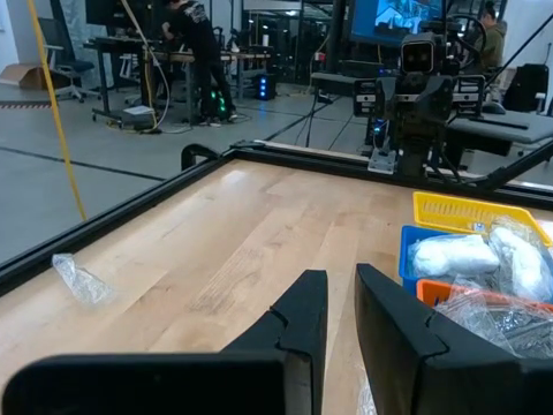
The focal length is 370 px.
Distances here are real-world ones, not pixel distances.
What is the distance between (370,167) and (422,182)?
111mm

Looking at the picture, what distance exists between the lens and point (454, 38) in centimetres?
55.9

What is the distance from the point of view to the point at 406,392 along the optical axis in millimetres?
64

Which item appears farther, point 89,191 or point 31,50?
point 31,50

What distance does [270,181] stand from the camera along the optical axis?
2.381 feet

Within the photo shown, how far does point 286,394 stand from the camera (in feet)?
0.12

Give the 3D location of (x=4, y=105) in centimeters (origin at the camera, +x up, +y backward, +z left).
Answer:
(136.7, -525.3, 364.1)

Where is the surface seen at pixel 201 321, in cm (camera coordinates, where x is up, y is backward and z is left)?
(-10.6, -35.1, 6.9)

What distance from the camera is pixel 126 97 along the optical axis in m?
5.01

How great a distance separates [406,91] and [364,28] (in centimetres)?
84.1

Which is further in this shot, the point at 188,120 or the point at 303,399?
the point at 188,120

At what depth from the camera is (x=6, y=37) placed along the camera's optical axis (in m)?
5.37

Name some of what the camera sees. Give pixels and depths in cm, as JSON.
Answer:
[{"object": "blue bin", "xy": [406, 244], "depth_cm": 40.1}]

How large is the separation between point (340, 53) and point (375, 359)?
1368 mm

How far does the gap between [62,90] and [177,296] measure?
19.003 ft

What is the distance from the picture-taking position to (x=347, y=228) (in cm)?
55.1

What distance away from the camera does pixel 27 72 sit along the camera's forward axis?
215.87 inches

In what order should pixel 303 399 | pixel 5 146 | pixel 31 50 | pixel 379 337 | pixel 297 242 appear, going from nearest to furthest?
pixel 303 399 → pixel 379 337 → pixel 297 242 → pixel 5 146 → pixel 31 50
